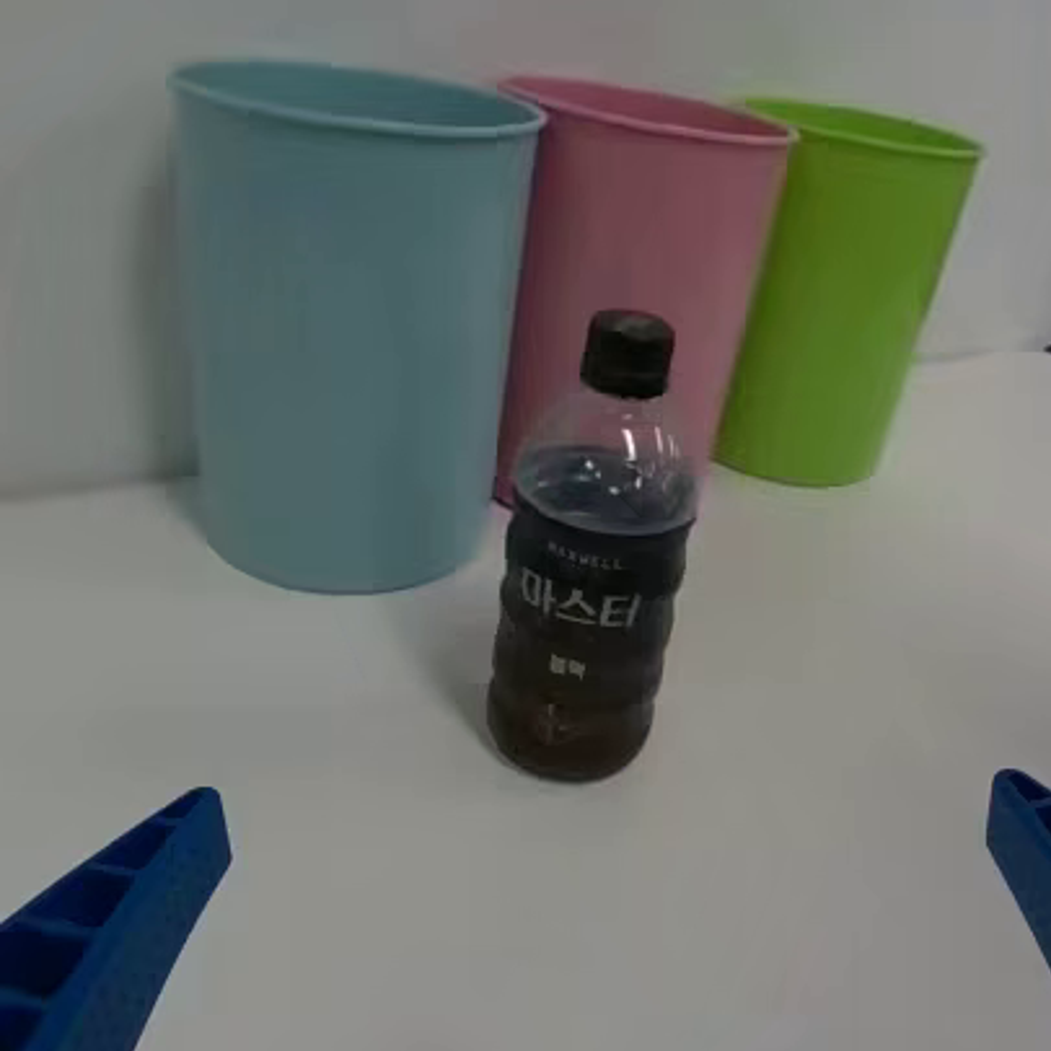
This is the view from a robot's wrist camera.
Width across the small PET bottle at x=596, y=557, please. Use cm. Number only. 6.6
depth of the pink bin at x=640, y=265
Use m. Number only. 0.514
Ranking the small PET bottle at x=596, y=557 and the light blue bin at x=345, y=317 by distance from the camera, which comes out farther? light blue bin
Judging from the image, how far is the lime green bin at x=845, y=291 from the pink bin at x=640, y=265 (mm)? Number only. 166
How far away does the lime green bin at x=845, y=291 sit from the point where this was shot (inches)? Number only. 24.4
